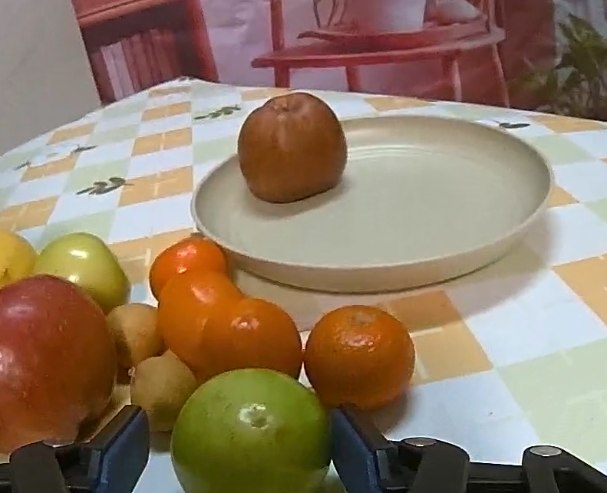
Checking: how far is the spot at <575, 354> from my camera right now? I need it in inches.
7.9 in
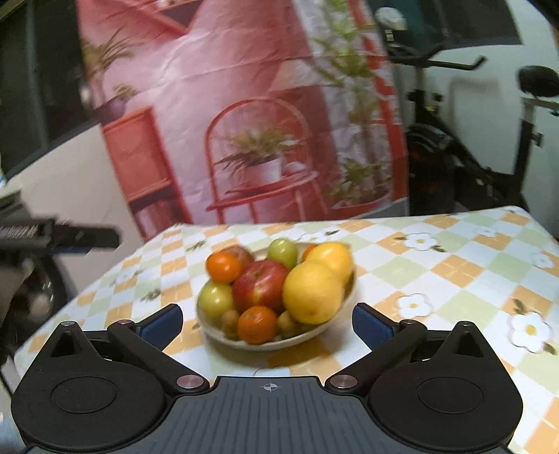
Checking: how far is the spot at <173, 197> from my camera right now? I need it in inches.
35.2 in
